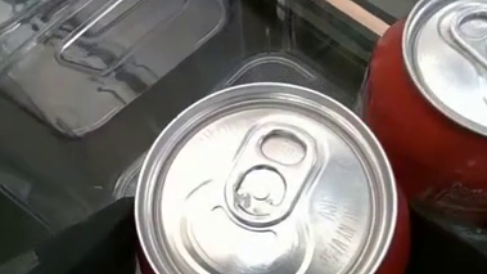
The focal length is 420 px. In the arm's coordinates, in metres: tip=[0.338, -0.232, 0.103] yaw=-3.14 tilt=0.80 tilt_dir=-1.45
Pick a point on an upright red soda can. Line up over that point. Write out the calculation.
Upright red soda can: pixel (266, 202)
Where the gripper would land: (264, 216)
Gap right in the image ≈ 0.001 m
Gap up in the image ≈ -0.005 m (as if seen from straight overhead; perspective puts the point's pixel above the landing spot)
Image right, in the arm's axes = (cos(yaw), sin(yaw)) = (cos(-3.14), sin(-3.14)) = (-1.000, -0.002)
Image up, in the arm's axes = (-sin(yaw), cos(yaw)) = (0.002, -1.000)
Move = gap right * image right + gap up * image up = 0.001 * (-1.000, -0.002) + (-0.005) * (0.002, -1.000) = (-0.001, 0.005) m
New position = tip + move = (0.338, -0.232) + (-0.001, 0.005) = (0.337, -0.227) m
Length of the move = sqrt((-0.001)^2 + 0.005^2) = 0.005 m
Lined up to begin with (within 0.02 m)? 0.005 < 0.02, so yes
